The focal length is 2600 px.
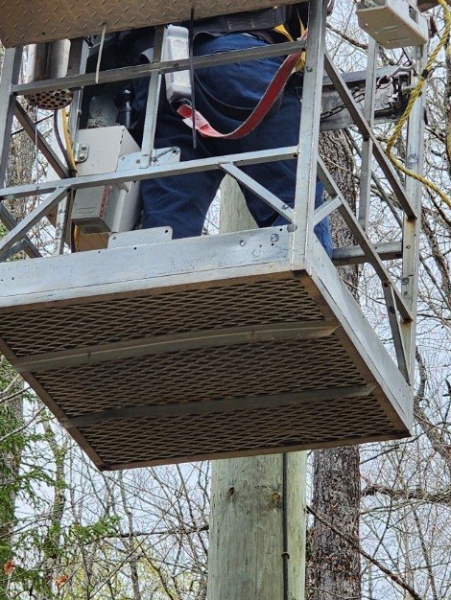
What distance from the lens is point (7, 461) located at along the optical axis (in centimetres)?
2256

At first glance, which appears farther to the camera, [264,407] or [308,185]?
[264,407]

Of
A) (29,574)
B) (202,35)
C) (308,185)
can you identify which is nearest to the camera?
(308,185)

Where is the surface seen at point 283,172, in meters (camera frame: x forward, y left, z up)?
(9.63, -0.22, 0.47)

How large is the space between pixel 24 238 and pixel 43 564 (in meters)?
12.0

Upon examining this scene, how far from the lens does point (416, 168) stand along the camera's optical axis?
11.7 metres

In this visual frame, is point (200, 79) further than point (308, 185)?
Yes

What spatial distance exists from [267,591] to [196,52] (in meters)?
2.37

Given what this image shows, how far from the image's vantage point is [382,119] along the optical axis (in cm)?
1246

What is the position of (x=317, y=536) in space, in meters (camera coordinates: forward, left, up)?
(21.80, -0.77, -1.99)

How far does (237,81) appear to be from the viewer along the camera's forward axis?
10.1 m

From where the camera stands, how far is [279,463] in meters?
11.5

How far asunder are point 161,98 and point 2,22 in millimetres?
863

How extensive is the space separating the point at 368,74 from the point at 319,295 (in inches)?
112

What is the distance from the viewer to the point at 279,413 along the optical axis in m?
10.7

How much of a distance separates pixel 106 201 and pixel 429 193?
910 cm

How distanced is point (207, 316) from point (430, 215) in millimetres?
12661

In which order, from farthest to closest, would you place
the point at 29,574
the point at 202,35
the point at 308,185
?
the point at 29,574
the point at 202,35
the point at 308,185

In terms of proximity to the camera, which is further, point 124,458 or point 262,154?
point 124,458

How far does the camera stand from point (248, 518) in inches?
438

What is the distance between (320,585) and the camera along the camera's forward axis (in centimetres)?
2154

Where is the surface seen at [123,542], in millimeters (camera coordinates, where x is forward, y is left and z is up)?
(24052, 947, -2254)

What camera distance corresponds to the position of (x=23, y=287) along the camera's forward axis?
9027 millimetres
